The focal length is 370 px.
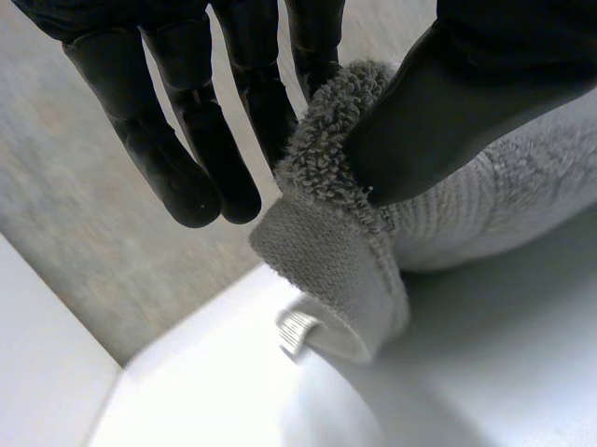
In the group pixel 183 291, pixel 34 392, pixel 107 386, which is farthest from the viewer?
pixel 183 291

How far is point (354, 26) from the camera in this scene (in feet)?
2.29

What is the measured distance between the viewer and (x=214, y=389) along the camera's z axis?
392 millimetres

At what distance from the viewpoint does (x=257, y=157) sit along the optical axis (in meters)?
0.68

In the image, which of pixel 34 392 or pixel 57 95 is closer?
pixel 34 392

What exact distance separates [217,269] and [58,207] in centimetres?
28.9

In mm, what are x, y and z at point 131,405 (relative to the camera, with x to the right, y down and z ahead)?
(-220, 236, 478)

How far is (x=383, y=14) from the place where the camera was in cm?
70.8

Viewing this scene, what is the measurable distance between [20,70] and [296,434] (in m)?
0.68

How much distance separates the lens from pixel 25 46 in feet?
1.90

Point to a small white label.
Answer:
[297, 331]

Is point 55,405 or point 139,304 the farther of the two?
point 139,304

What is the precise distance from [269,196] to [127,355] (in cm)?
38.9

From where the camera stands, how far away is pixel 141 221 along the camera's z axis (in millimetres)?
648

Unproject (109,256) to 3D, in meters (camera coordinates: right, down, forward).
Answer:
(-0.335, 0.053, 0.642)

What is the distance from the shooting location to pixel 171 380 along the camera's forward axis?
47.5cm

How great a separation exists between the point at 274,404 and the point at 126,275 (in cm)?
45.1

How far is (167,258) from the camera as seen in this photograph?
2.181 ft
